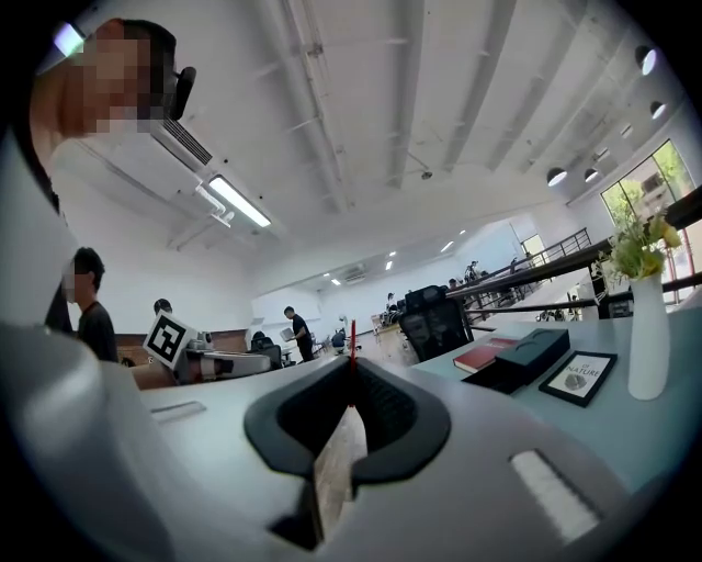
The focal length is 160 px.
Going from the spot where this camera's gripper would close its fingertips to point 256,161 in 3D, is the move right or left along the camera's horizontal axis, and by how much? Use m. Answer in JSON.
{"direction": "left", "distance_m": 1.394}

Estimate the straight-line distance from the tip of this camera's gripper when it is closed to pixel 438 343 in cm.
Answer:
130.6

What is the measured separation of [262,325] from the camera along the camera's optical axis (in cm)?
366.3

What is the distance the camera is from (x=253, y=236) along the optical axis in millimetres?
3266

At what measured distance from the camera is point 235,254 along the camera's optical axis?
341.9 centimetres

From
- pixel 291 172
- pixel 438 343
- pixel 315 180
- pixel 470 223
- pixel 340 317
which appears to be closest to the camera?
pixel 438 343

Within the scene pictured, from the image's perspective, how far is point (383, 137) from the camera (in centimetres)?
225.3

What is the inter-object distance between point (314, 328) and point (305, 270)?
2599 millimetres

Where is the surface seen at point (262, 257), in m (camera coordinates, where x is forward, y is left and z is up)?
(3.689, 2.204, 0.464)

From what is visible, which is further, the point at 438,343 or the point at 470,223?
the point at 470,223

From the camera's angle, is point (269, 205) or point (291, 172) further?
point (269, 205)

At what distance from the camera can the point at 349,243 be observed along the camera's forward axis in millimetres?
3454

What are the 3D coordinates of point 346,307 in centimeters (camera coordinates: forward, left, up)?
(529.5, 25.8, -101.4)

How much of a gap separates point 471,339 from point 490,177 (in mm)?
4527

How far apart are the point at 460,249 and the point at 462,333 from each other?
16.259ft

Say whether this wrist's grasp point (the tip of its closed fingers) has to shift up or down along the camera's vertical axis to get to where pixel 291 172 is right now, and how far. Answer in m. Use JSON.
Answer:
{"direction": "up", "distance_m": 1.721}

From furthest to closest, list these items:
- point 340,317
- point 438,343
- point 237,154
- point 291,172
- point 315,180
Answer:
point 340,317
point 315,180
point 291,172
point 237,154
point 438,343

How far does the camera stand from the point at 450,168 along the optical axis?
3.241 m

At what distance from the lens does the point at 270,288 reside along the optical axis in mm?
3508

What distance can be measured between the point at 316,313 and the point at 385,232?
4.021m

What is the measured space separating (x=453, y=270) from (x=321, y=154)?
16.555 feet

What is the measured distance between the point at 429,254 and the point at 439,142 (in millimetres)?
3326

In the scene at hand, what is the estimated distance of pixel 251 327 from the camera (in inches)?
130.75

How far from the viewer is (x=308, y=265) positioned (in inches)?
136.90

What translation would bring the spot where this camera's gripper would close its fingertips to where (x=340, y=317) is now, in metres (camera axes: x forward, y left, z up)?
(5.131, 0.427, -1.276)

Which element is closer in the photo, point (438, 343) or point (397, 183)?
point (438, 343)

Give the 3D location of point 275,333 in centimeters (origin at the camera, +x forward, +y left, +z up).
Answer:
(401.9, 206.7, -149.6)
